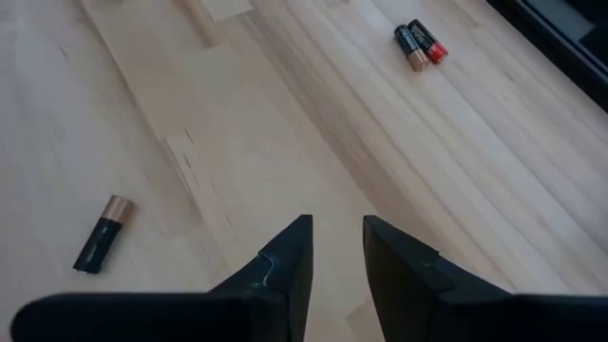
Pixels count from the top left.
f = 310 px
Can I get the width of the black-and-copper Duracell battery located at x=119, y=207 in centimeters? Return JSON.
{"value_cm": 1.4}
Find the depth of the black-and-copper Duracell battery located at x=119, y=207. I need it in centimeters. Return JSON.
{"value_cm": 19.7}
